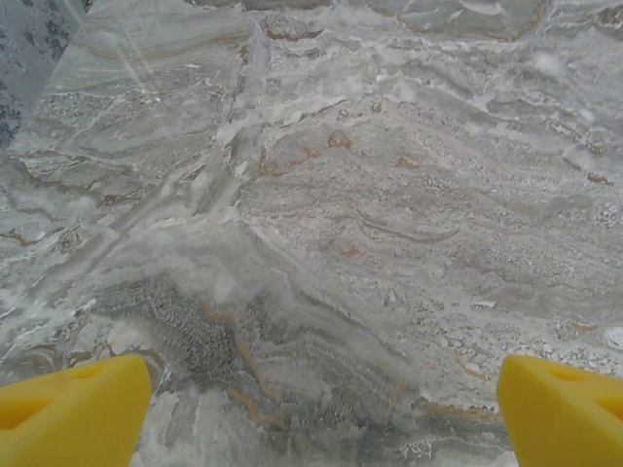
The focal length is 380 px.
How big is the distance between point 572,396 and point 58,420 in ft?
0.309

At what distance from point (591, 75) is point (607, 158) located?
2.53 inches

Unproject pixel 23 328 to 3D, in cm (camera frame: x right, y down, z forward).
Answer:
(-14.7, 4.9, 19.4)

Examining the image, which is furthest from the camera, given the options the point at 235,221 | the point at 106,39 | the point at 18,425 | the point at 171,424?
the point at 106,39

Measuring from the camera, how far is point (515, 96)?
0.749 ft

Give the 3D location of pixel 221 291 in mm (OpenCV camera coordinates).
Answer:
(-44, 29, 190)

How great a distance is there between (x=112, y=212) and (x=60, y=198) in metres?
0.040

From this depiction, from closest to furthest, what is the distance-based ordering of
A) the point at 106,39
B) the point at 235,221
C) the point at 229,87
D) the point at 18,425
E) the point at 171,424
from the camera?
the point at 18,425 < the point at 171,424 < the point at 235,221 < the point at 229,87 < the point at 106,39

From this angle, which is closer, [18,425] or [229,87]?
[18,425]

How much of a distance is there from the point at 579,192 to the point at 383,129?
10.8 centimetres

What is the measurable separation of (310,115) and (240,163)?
5.5cm

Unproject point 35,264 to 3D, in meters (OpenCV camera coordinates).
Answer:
(-0.154, 0.017, 0.213)

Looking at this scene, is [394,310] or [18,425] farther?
[394,310]

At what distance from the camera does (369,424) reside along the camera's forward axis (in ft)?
0.502

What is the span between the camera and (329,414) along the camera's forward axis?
157mm

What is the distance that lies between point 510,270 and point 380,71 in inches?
6.09

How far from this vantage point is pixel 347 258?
0.191 metres

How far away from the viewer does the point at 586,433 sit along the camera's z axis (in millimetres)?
67

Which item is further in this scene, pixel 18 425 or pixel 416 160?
pixel 416 160

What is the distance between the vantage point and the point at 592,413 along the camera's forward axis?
0.218 feet

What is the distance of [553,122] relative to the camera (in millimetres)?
216

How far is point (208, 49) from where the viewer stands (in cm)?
29.1

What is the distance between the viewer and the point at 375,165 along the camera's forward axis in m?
0.216
